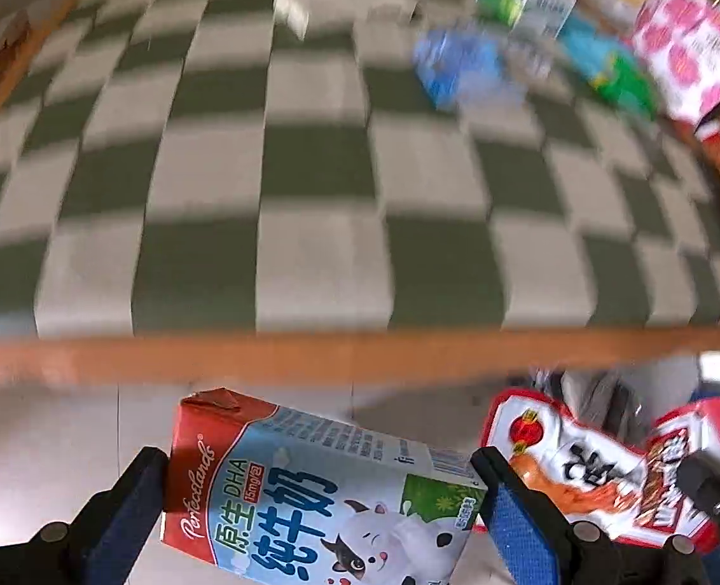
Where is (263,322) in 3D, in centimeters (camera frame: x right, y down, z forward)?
(-4.9, 1.5, 19.6)

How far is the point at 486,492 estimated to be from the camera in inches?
3.51

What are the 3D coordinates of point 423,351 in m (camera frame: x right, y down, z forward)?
(0.037, 0.033, 0.219)

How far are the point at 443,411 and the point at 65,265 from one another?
0.859 m

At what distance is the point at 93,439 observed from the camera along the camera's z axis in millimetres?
738

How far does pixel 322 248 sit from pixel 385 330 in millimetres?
56

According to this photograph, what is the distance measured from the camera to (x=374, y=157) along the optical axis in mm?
239

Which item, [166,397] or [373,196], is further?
[166,397]

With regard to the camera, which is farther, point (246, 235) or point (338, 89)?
point (338, 89)

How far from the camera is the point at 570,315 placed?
227mm

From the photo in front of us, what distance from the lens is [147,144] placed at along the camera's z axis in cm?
22.3

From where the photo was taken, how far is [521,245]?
23.3 centimetres

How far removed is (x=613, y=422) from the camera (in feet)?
1.639

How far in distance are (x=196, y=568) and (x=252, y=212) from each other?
34.59 inches

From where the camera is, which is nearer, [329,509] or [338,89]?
[329,509]

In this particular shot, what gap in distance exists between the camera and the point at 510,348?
8.98 inches

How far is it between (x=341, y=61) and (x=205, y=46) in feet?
0.388

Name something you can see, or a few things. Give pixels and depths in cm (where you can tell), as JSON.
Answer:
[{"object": "blue packet", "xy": [461, 67], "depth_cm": 27.0}, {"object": "milk carton", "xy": [315, 511], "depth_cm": 8.7}, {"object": "pink flowered bag", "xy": [690, 48]}, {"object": "checkered table", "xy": [315, 346], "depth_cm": 20.5}]
